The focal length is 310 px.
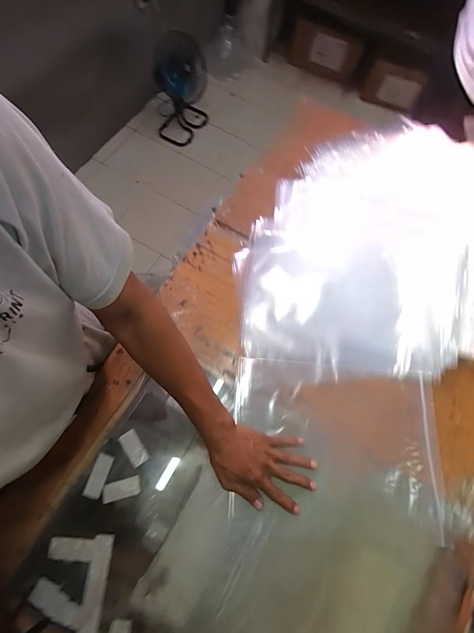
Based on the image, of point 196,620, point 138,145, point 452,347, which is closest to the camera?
point 196,620

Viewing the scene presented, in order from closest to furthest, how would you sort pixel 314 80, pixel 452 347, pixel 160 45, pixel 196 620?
pixel 196 620 < pixel 452 347 < pixel 160 45 < pixel 314 80

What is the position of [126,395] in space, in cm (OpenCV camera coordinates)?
(-19.4, 13.8, 55.1)

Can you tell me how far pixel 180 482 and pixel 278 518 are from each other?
167 mm

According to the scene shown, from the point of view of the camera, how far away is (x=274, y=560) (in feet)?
1.575

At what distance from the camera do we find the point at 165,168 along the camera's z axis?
1.596 meters

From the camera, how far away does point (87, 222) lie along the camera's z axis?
29.0cm

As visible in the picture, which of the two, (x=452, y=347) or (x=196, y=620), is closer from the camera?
(x=196, y=620)

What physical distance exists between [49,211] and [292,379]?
1.511 feet

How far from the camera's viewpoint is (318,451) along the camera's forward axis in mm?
541

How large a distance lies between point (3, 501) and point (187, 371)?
1.141ft

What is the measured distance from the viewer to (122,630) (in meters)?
0.441

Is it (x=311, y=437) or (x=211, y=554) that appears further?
(x=311, y=437)

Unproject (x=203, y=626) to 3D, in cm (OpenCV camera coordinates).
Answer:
(-4.8, 43.8, 44.5)

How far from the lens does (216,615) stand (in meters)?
0.450

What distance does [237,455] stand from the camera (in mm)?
477

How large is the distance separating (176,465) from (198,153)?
61.16 inches

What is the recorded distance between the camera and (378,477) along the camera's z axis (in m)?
0.532

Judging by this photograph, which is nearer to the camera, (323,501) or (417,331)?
(323,501)

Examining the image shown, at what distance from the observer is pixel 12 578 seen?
0.452 m

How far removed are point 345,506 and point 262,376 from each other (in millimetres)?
249

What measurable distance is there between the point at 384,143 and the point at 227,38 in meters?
1.454

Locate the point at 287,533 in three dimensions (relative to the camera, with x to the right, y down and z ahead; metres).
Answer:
(0.080, 0.342, 0.496)
